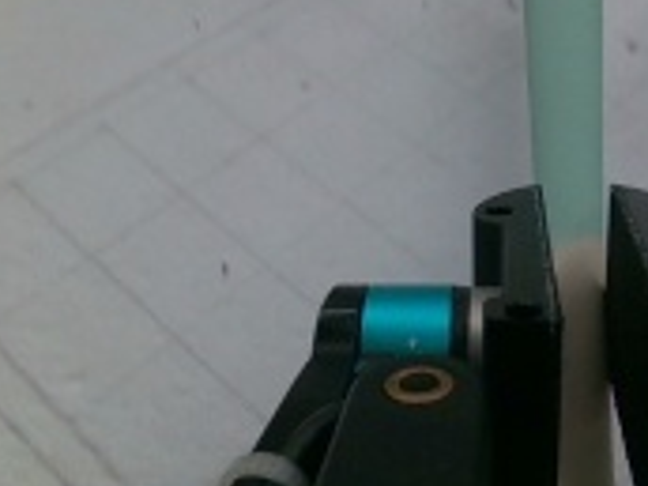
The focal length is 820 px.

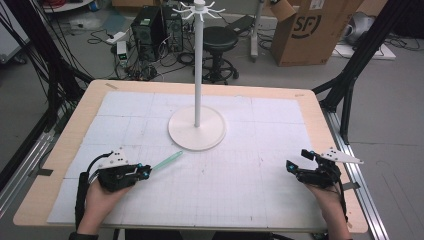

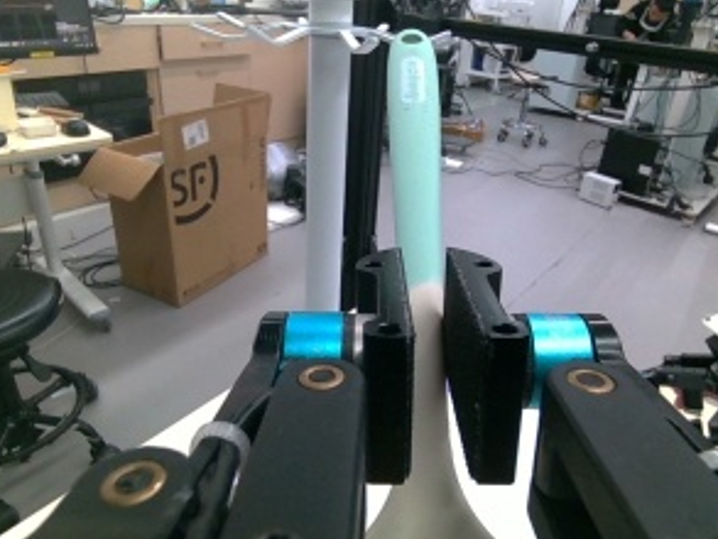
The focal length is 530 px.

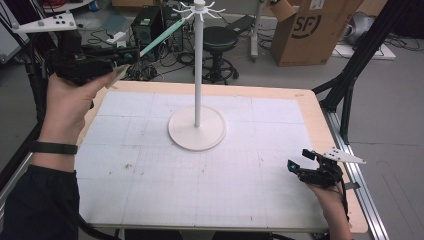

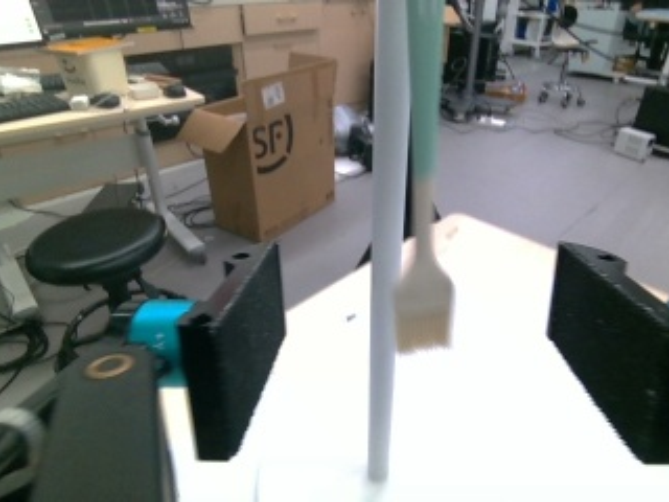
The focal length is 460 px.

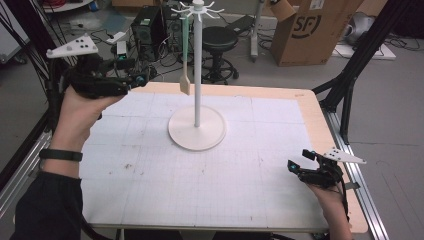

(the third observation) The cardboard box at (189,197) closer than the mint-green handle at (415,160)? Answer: No.
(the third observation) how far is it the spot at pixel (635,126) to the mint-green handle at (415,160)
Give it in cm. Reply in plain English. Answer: My estimate is 351.9cm.
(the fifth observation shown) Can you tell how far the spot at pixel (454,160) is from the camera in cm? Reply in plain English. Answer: 276.3cm or so.
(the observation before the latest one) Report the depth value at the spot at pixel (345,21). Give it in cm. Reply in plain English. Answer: Roughly 317.5cm.
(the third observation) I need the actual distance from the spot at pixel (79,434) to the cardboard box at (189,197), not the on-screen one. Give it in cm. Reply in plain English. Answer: Around 79.7cm.
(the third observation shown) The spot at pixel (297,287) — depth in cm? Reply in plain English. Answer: It's about 206.8cm away.
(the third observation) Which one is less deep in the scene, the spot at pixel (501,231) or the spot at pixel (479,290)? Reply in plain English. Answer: That would be the spot at pixel (479,290).
